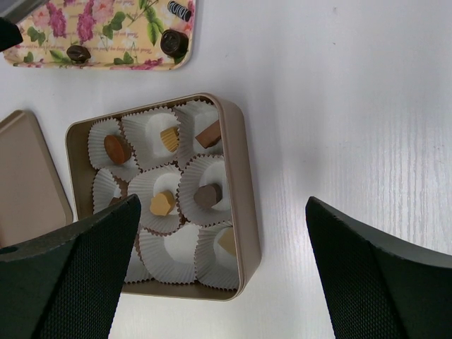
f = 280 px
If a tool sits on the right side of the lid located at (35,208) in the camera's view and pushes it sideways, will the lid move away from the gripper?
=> yes
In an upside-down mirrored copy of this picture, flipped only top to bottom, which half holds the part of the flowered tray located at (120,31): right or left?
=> left
